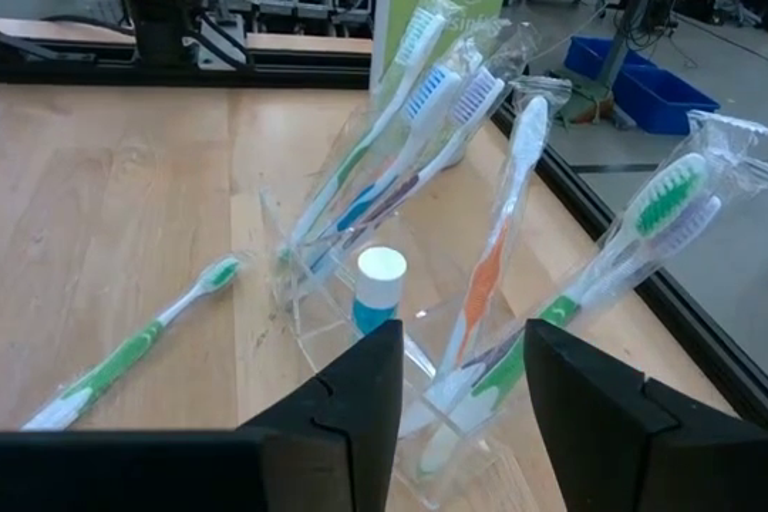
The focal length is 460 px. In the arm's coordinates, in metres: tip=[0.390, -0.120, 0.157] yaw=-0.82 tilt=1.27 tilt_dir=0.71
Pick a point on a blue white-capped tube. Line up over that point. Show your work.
Blue white-capped tube: pixel (379, 290)
Going straight down, the gripper lands: below the image
Gap right in the image ≈ -0.021 m
Gap up in the image ≈ 0.082 m
Image right, in the arm's axes = (cos(yaw), sin(yaw)) = (cos(-0.82), sin(-0.82)) = (0.682, -0.731)
Image up, in the arm's axes = (-sin(yaw), cos(yaw)) = (0.731, 0.682)
Move = gap right × image right + gap up × image up = -0.021 × (0.682, -0.731) + 0.082 × (0.731, 0.682) = (0.046, 0.071) m
New position = tip + move = (0.390, -0.120) + (0.046, 0.071) = (0.436, -0.049) m
Distance to move = √(0.046² + 0.071²) = 0.085 m
Already lined up (within 0.02 m)? 0.085 ≥ 0.02, so no
